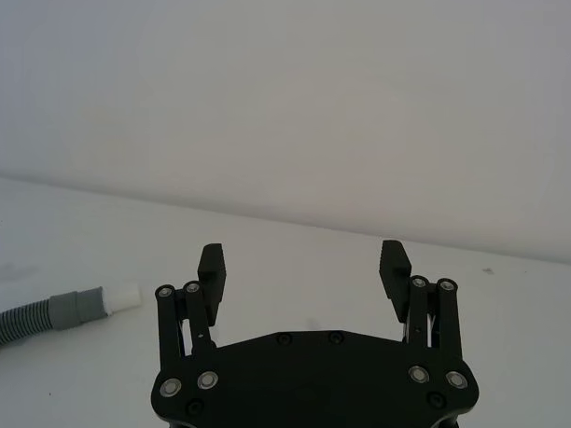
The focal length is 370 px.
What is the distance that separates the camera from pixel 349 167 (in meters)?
0.365

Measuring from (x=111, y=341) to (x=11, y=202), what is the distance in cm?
28.4

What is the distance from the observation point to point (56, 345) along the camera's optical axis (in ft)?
0.852

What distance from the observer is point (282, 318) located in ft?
0.932

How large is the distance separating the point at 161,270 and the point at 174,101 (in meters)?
0.182

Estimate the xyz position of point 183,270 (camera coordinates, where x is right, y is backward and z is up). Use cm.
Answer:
(-9.2, -33.0, -5.1)

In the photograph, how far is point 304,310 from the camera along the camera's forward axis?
291mm

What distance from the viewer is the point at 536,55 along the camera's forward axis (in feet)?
0.894

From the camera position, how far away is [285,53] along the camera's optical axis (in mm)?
328

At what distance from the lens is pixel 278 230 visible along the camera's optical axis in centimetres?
38.8

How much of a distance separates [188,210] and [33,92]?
23.7 centimetres

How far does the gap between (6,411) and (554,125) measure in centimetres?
43.5

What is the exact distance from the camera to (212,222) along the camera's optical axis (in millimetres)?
405

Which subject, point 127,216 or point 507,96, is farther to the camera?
point 127,216

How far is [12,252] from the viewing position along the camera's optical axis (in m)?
0.350

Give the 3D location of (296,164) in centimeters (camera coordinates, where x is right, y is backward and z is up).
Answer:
(1.1, -38.3, 5.2)

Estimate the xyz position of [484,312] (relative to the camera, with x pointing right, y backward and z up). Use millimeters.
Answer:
(157, -286, -78)

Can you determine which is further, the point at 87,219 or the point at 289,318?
the point at 87,219

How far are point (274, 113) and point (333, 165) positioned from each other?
7.8 cm

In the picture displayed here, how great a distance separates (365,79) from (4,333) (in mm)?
336
